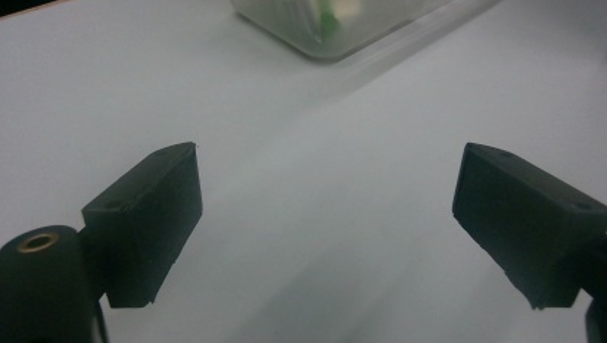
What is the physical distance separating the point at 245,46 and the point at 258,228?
0.545 feet

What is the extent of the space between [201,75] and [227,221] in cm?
12.6

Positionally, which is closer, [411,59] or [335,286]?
[335,286]

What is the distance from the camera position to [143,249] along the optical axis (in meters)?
0.070

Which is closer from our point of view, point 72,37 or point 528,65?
point 528,65

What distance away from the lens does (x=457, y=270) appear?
0.133 meters

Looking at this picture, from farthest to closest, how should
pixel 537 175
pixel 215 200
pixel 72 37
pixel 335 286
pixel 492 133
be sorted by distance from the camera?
pixel 72 37, pixel 492 133, pixel 215 200, pixel 335 286, pixel 537 175

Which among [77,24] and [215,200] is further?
[77,24]

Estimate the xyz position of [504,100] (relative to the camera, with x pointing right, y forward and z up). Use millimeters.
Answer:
(129, 202, 45)

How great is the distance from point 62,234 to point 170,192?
2.4cm

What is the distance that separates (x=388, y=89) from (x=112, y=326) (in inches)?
7.69

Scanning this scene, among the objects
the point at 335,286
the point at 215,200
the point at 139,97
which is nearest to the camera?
the point at 335,286

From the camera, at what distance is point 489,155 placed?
8.4 centimetres

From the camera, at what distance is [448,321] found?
121 millimetres

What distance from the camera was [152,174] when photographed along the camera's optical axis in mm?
79

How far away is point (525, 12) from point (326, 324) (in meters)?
0.313

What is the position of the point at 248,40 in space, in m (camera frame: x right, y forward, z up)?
(-0.045, 0.258, 0.107)

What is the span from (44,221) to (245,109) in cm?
11.9

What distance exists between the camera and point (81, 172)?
17.3cm

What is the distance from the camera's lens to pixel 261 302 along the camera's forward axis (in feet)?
0.416

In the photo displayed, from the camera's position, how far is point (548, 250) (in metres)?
0.067

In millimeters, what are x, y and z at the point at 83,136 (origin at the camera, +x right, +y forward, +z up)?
(-133, 192, 21)

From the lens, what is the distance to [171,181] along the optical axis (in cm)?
8.2
